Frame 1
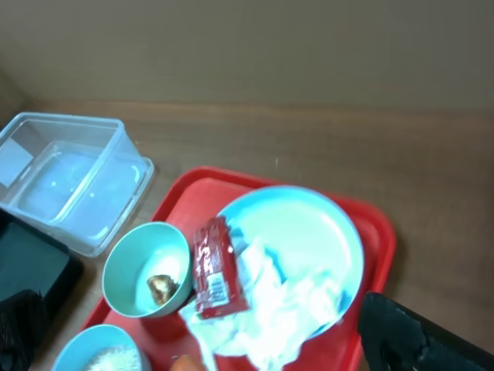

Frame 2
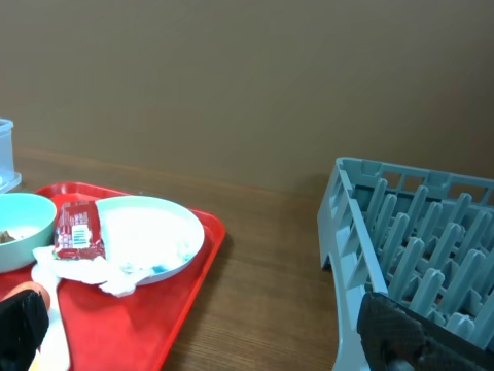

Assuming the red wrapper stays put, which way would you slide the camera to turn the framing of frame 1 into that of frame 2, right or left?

Right

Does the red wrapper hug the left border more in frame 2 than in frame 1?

Yes

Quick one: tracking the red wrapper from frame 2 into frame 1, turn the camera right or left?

Right

